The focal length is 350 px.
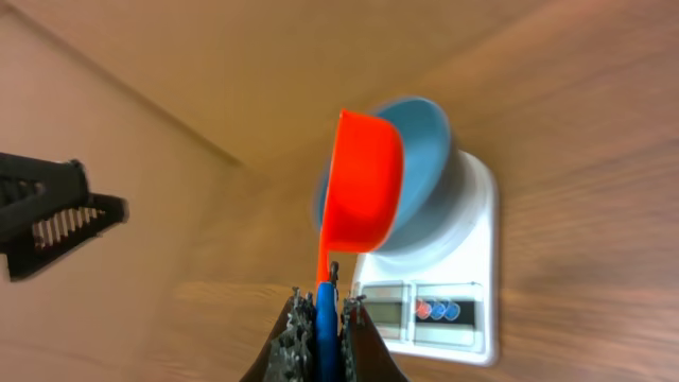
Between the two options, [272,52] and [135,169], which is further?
[135,169]

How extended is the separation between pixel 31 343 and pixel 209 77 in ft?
2.21

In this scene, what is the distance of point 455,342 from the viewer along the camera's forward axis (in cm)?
28.1

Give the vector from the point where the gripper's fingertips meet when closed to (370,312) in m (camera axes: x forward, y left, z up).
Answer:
(0.264, -0.036, -0.093)

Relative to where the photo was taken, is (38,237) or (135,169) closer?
(38,237)

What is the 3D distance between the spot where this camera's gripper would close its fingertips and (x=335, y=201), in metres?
0.04

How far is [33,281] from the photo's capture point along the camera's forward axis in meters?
0.73

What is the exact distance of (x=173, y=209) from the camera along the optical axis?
0.96 m

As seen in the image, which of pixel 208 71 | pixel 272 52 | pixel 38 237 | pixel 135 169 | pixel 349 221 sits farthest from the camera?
pixel 135 169

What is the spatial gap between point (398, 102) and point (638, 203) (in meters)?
0.22

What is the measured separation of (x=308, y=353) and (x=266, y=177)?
0.78 m

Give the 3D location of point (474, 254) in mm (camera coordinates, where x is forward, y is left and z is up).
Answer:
(302, -121, -57)

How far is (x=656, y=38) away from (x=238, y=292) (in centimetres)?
65.9

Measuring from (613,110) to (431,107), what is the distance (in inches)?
6.18

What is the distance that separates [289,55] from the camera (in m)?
0.63

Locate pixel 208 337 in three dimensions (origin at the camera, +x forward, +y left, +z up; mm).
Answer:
(627, 235, -272)

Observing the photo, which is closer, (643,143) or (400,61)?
(643,143)

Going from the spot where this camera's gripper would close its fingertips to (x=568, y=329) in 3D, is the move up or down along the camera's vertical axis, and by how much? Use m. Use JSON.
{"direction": "down", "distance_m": 0.065}

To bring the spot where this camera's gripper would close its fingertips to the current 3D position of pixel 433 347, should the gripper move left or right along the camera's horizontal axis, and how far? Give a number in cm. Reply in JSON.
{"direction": "right", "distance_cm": 8.3}

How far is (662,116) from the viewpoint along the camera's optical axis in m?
0.27

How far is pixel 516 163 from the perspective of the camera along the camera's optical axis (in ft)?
1.13

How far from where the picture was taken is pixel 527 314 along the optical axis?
26.7 centimetres

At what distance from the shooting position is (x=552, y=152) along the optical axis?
322 millimetres

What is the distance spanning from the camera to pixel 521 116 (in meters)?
0.37

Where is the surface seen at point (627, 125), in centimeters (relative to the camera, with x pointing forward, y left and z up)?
(28.5, -24.3, 5.3)

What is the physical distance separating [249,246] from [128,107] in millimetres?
534

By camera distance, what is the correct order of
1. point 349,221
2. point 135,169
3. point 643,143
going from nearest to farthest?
point 349,221
point 643,143
point 135,169
